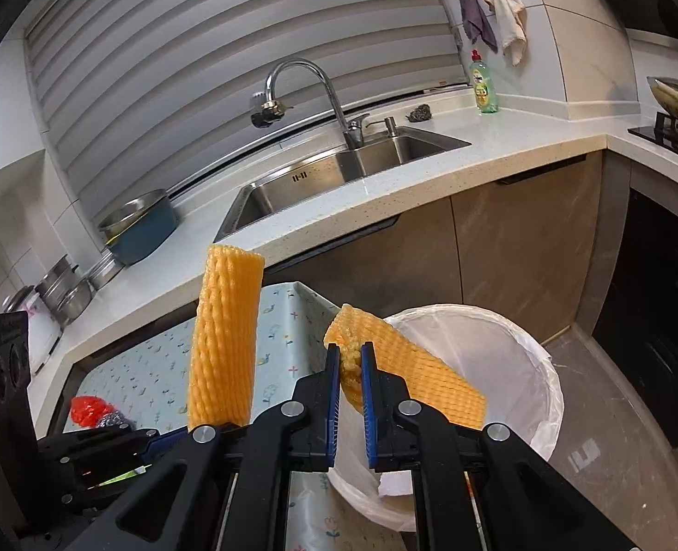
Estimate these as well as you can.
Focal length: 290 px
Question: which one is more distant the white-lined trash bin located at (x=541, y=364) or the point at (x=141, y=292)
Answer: The point at (x=141, y=292).

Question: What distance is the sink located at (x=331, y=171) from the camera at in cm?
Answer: About 86.2 centimeters.

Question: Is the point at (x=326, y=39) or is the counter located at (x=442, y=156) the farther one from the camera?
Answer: The point at (x=326, y=39).

